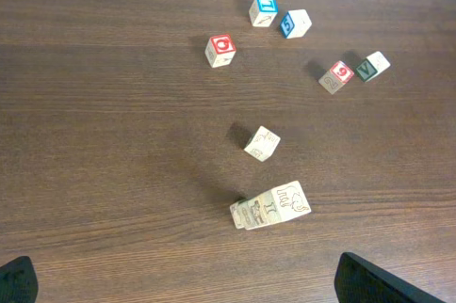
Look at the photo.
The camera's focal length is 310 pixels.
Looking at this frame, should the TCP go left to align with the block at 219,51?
No.
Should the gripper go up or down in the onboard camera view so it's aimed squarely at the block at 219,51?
Up.
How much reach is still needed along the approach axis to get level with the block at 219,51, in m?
0.376 m along the approach axis.
